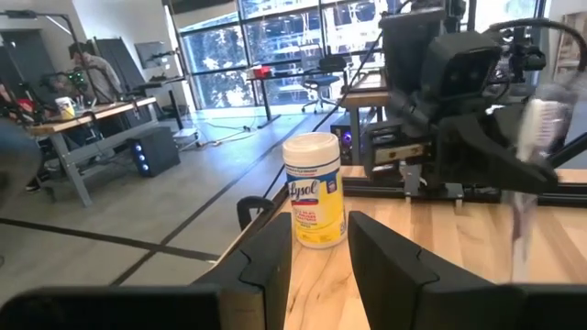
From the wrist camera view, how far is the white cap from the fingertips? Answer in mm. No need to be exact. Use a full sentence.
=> The gap between the jaw tips and the white cap is about 410 mm.
